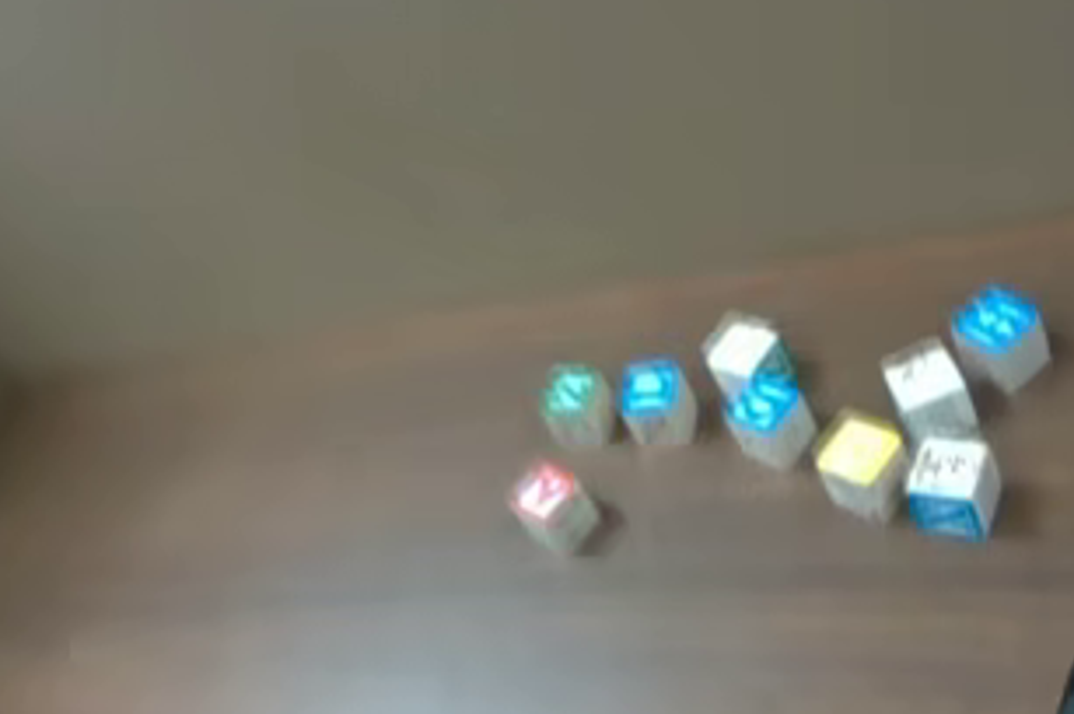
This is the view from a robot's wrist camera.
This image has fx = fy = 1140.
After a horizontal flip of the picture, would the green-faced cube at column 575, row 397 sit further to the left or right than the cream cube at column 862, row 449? right
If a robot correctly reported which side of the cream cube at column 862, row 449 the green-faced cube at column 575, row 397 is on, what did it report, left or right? left
